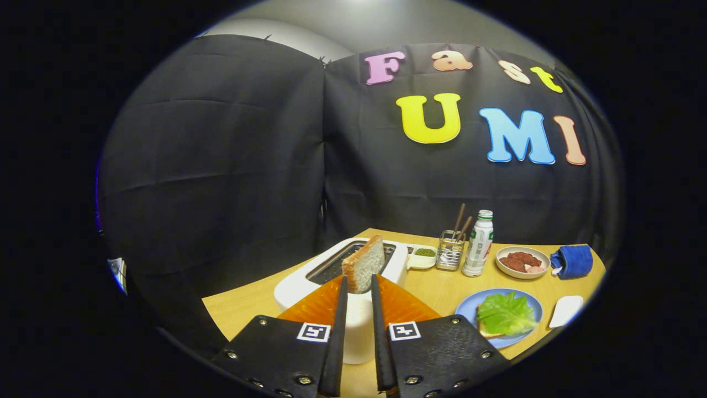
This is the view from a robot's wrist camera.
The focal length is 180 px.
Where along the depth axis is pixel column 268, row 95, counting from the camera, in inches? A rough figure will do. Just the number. 26
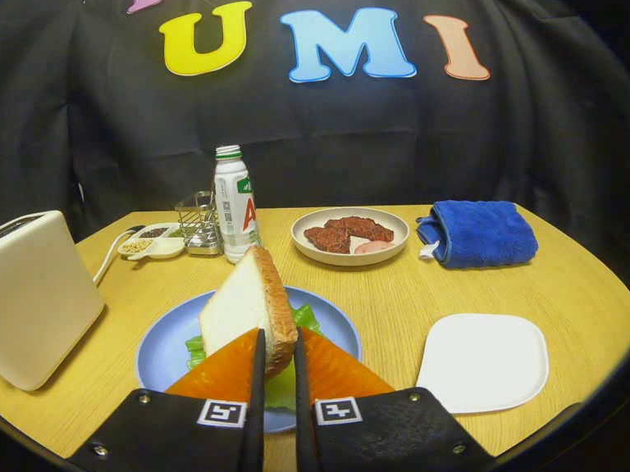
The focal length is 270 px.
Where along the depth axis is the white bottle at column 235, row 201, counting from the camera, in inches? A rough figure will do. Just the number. 15
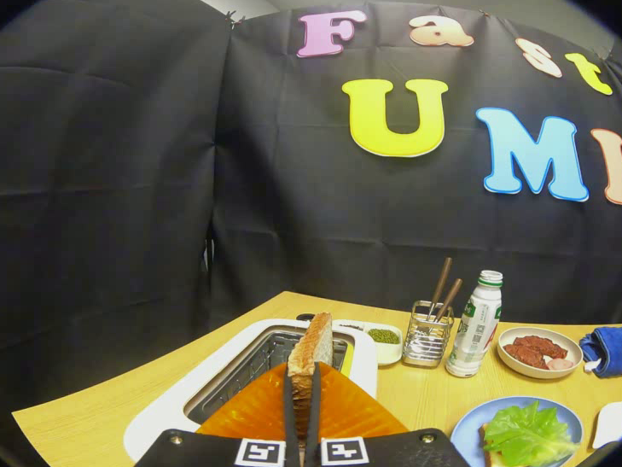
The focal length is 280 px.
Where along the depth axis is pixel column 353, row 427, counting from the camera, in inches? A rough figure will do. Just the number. 3
